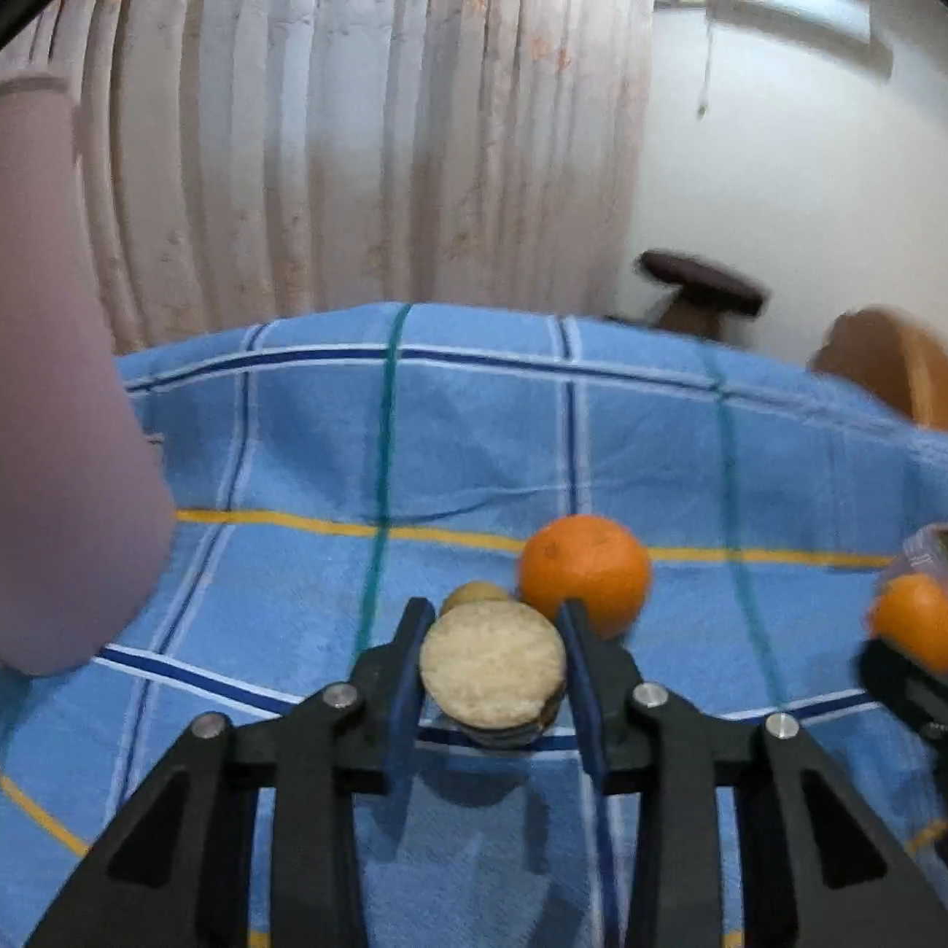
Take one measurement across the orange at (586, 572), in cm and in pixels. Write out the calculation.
Real size ≈ 4.6 cm
Edge pixels: (521, 552), (648, 592)
Size in pixels = sqrt((648 - 521)^2 + (592 - 552)^2) = 133 px
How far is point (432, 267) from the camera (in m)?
1.088
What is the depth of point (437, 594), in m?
0.161
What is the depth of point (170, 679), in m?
0.118
